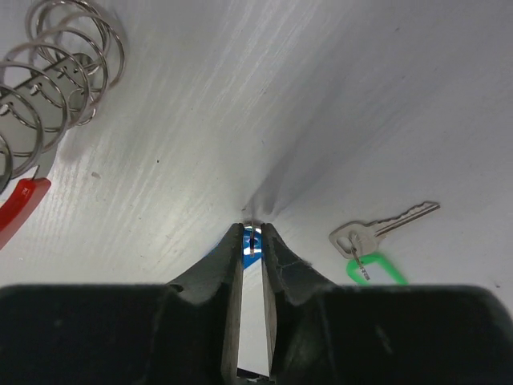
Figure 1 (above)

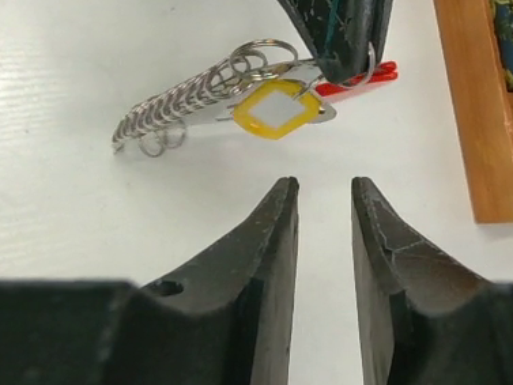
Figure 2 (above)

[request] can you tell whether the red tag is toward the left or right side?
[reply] right
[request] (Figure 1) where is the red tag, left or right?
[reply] left
